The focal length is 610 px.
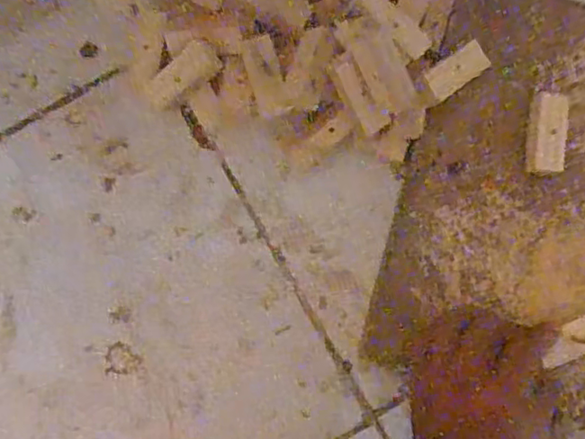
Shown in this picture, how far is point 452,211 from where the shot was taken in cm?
41.1

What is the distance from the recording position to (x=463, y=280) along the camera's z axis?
0.40 meters

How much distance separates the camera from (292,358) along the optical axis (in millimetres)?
421

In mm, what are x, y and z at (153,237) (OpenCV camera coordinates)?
(-96, 12, 425)

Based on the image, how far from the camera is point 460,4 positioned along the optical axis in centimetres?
41.2

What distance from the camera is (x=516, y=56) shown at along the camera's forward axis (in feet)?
1.35

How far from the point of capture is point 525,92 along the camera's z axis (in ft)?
1.33

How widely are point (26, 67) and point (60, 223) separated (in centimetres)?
11.0

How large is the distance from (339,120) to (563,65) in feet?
0.52

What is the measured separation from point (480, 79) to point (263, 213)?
0.562 feet

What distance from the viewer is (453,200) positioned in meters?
0.41

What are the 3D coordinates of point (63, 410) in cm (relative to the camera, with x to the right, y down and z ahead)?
(-15.2, 12.7, 40.9)

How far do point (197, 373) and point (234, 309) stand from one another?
4.9 cm

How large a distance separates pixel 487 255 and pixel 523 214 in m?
0.04

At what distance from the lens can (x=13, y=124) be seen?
427 mm

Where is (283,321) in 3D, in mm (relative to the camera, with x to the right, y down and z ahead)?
(-7, 70, 424)

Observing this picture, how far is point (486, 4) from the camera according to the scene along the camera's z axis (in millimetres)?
417

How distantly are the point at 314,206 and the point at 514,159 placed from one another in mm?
137
